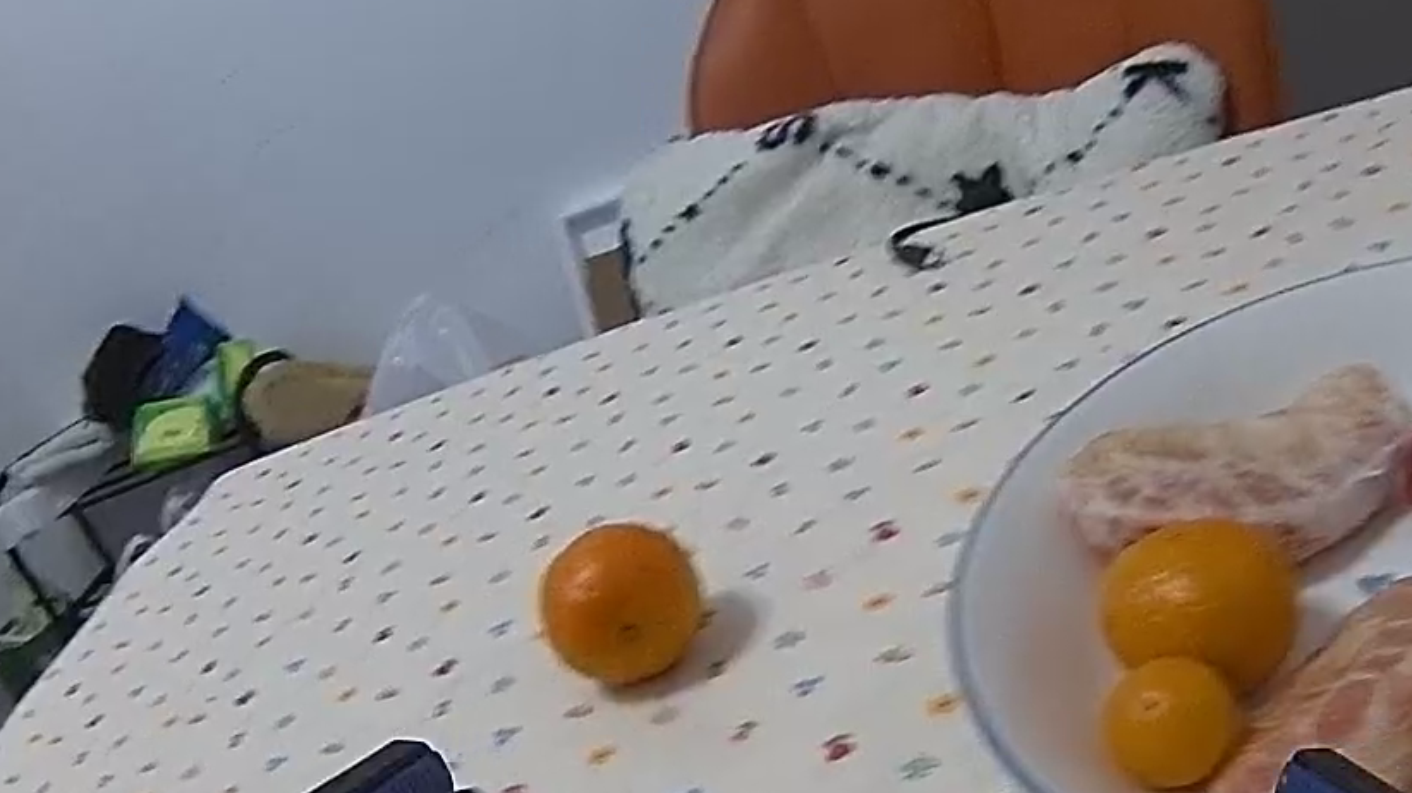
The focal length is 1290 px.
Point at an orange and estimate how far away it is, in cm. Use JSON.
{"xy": [624, 603], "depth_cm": 32.1}
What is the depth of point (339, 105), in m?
1.768
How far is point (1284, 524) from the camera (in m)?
0.262
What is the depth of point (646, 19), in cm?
171.5
